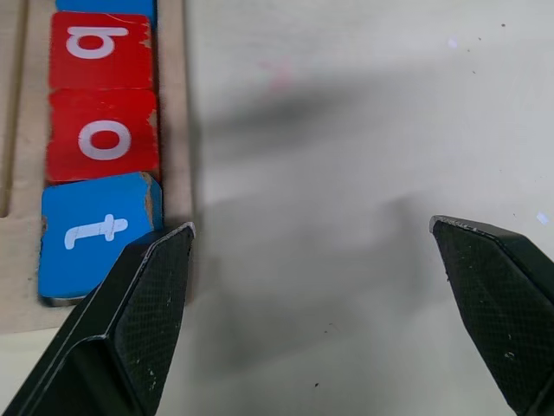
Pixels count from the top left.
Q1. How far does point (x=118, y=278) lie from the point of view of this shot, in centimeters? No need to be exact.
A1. 7

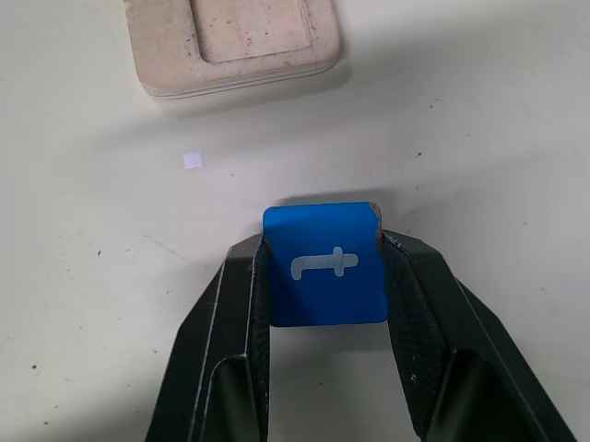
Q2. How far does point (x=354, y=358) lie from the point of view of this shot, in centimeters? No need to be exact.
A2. 10

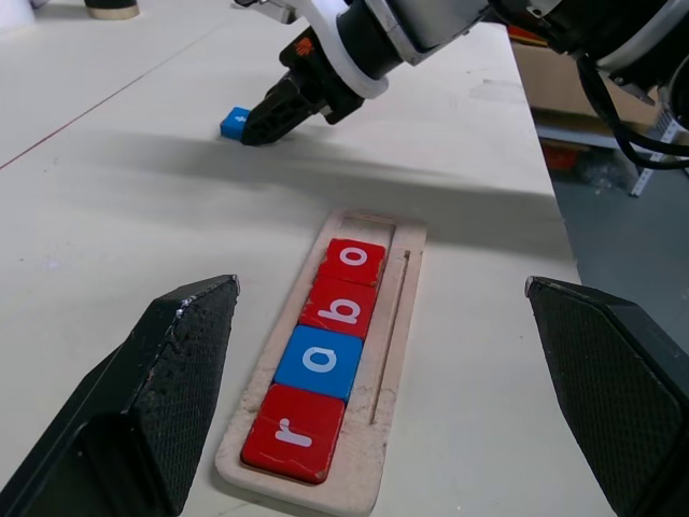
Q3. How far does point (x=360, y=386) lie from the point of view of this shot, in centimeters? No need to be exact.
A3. 18

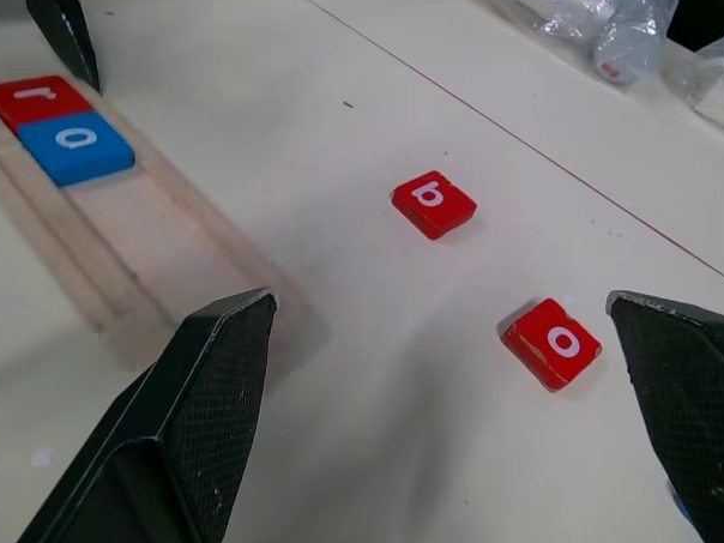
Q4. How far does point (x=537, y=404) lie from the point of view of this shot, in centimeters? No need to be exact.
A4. 18

